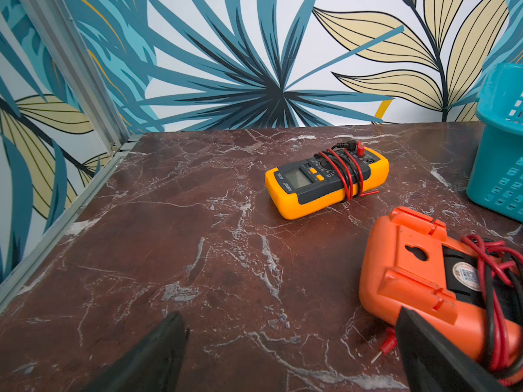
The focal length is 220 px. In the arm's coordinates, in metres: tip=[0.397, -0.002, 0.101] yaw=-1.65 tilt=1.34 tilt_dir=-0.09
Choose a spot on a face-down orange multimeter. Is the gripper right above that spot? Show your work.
Face-down orange multimeter: at (413, 259)
Going straight down, the gripper lands at: (288, 378)
Offset right in the image: about 0.084 m
Offset up in the image: about 0.049 m
Image right, in the arm's axes = (cos(yaw), sin(yaw)) = (cos(-1.65), sin(-1.65)) = (-0.079, -0.997)
Image up, in the arm's axes = (-sin(yaw), cos(yaw)) = (0.997, -0.079)
Move = offset right * image right + offset up * image up = 0.084 * (-0.079, -0.997) + 0.049 * (0.997, -0.079) = (0.042, -0.088) m
Target = tip + move = (0.397, -0.002) + (0.042, -0.088) = (0.439, -0.090) m
Distance to move = sqrt(0.042^2 + (-0.088)^2) = 0.098 m
Lined up (within 0.02 m)? 0.098 >= 0.02, so no
